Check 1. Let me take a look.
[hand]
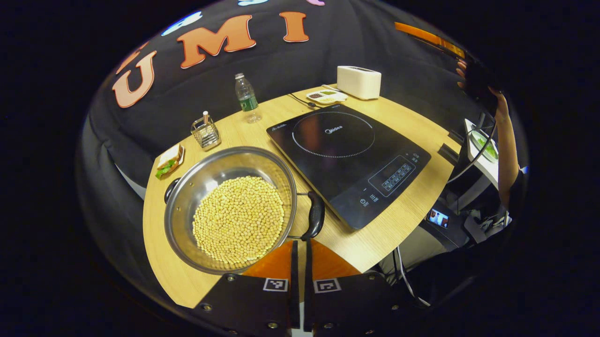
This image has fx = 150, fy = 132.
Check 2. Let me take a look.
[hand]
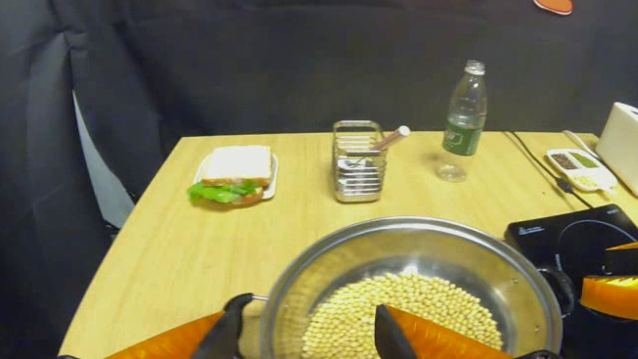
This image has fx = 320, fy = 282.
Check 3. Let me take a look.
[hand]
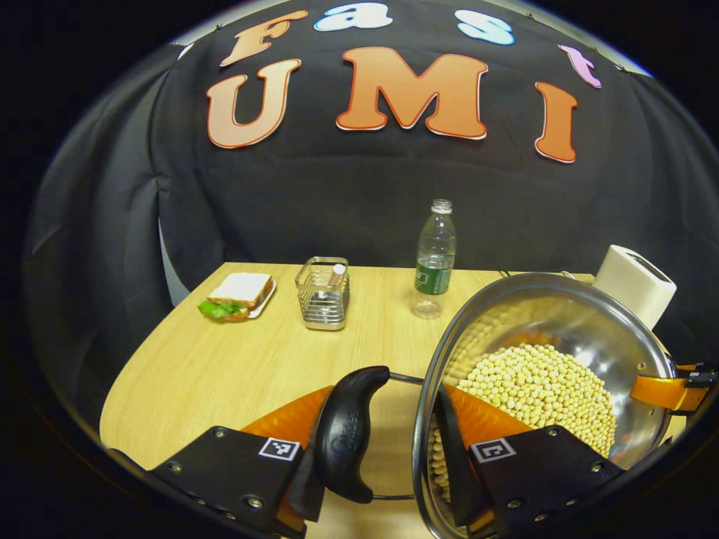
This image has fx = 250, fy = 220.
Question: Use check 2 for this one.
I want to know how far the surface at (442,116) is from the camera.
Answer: 26.6 inches.

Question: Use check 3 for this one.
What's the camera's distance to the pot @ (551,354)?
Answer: 6.4 inches.

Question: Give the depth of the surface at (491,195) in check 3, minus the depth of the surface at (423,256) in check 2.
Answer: 5.5 inches.

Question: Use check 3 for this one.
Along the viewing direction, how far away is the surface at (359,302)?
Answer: 12.0 inches.

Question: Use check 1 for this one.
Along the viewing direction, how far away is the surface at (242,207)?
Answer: 9.8 inches.

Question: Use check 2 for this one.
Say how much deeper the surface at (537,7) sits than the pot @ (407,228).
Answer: 5.4 inches.

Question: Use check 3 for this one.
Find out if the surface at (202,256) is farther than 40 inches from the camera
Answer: No.

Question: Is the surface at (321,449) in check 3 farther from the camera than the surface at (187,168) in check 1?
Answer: No.

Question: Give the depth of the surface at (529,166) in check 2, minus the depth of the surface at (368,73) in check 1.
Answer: 5.6 inches.

